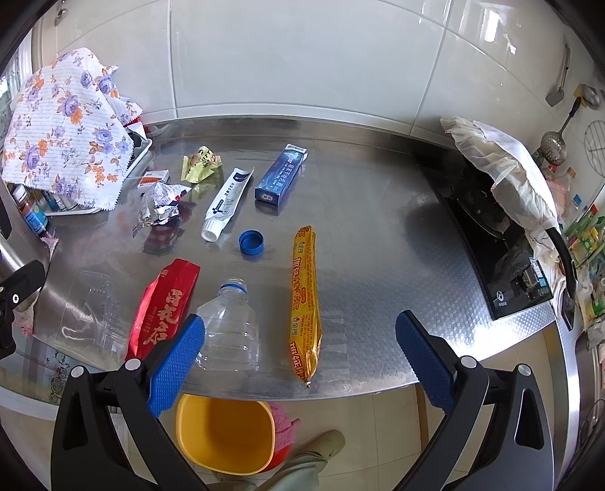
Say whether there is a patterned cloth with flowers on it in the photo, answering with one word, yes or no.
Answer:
Yes
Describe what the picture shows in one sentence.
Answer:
An open gripper with blue pads faces a stainless steel kitchen counter scattered with wrappers, a clear plastic bottle, a blue cap, a white tube and a blue box, with a black stove on the right and a yellow bin below.
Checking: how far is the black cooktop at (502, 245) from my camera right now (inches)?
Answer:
14.8 in
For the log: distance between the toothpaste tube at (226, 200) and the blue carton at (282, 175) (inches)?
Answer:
3.8 in
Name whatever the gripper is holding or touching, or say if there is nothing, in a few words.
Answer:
Nothing; the gripper is empty
